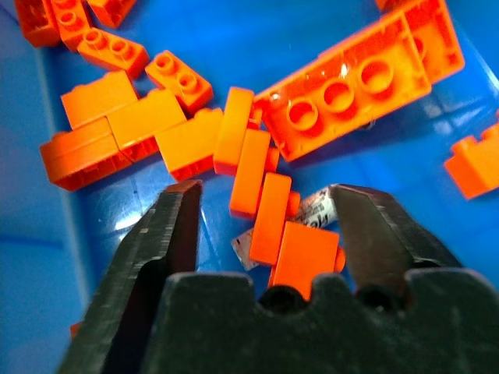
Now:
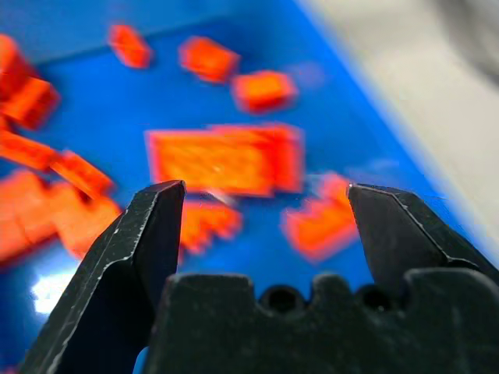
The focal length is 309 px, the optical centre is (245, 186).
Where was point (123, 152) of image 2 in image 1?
[227, 62]
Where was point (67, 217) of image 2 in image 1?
[168, 131]
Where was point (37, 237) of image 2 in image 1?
[134, 150]
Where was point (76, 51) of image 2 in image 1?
out of view
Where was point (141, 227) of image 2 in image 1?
on the gripper
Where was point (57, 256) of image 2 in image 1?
[153, 179]
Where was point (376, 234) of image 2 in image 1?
on the gripper
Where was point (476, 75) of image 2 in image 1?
out of view
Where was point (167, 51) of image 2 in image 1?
out of view
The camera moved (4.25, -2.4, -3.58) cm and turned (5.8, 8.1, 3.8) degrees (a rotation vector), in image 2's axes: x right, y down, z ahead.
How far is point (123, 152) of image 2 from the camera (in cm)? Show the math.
In image 1: (227, 62)
Lens distortion: small
Corrected for the turn = (227, 62) rotated by (-5.8, -8.1, -3.8) degrees = (177, 98)
Parallax in x = 177 − 123 = 54 px
Pixels from centre = 177 − 245 = -68 px
Depth = (focal length × move right − pixels from centre × move ahead) ÷ parallax = (309 × 4.25 − (-68) × (-3.58)) ÷ 54 = (1313.25 − 243.44) ÷ 54 = 1069.81 ÷ 54 = 19.8 cm
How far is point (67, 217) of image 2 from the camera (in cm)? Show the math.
In image 1: (168, 131)
Lens distortion: small
Corrected for the turn = (168, 131) rotated by (-5.8, -8.1, -3.8) degrees = (118, 168)
Parallax in x = 118 − 67 = 51 px
Pixels from centre = 118 − 245 = -127 px
Depth = (focal length × move right − pixels from centre × move ahead) ÷ parallax = (309 × 4.25 − (-127) × (-3.58)) ÷ 51 = (1313.25 − 454.66) ÷ 51 = 858.59 ÷ 51 = 16.8 cm
